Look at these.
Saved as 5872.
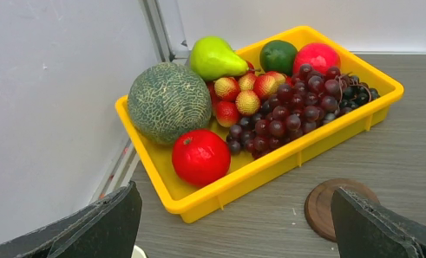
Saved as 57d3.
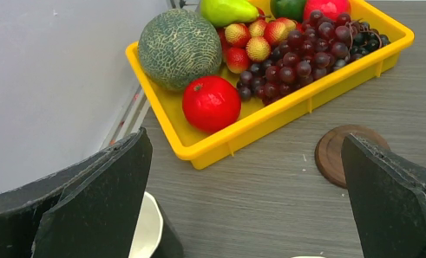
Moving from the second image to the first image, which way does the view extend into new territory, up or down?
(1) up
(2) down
(1)
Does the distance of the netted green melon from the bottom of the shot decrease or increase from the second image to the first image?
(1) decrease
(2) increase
(1)
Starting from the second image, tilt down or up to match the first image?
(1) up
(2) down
(1)
